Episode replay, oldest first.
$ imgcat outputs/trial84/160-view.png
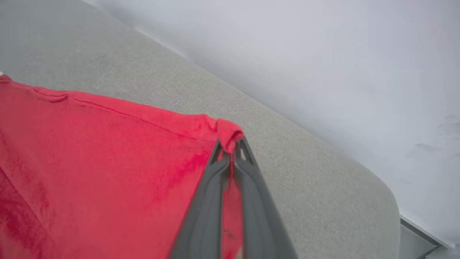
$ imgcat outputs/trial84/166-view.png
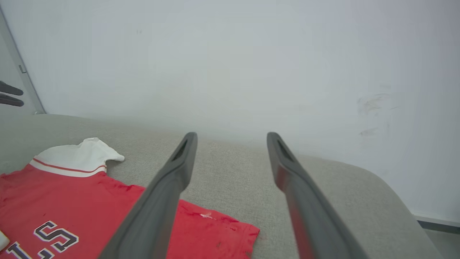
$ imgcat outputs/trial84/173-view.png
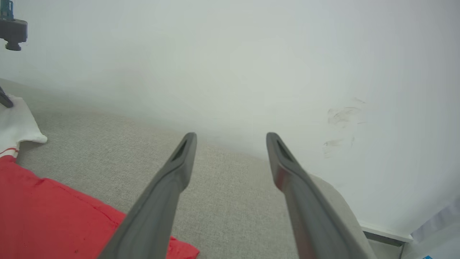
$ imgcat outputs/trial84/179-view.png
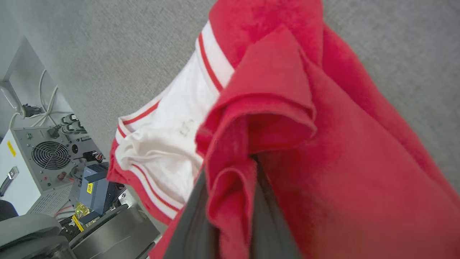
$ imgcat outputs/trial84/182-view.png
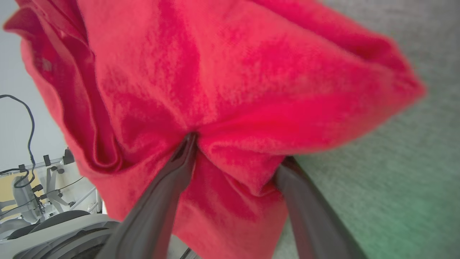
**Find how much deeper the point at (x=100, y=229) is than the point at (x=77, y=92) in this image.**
0.150 m

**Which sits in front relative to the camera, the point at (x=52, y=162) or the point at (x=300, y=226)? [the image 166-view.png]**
The point at (x=300, y=226)

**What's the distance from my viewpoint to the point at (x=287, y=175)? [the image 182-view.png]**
0.077 m

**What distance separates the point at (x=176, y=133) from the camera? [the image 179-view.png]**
0.124 m

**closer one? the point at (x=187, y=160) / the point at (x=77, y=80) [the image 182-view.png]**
The point at (x=187, y=160)

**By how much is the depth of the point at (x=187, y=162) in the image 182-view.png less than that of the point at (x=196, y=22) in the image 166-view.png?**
0.422 m

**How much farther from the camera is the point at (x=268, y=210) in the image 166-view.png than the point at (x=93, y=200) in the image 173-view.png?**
0.065 m

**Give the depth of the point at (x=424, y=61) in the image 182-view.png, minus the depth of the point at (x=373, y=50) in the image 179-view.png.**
-0.034 m

